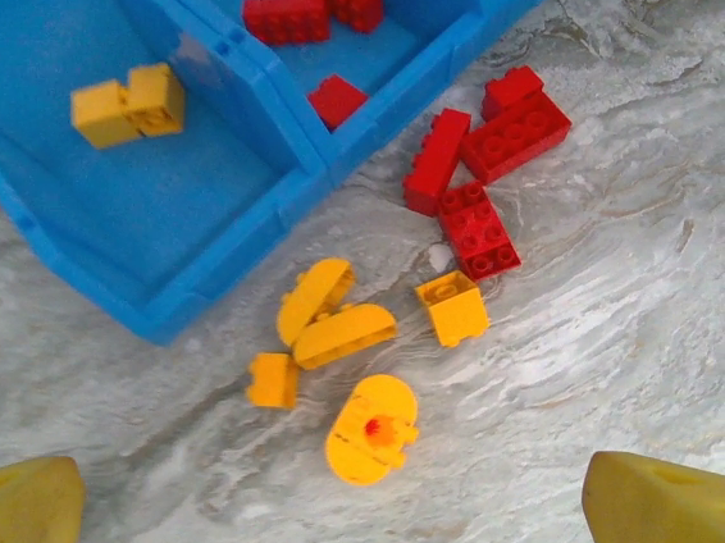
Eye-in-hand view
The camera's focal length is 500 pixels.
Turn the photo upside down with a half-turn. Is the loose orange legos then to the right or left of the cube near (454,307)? right
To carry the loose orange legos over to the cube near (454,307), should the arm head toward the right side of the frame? yes
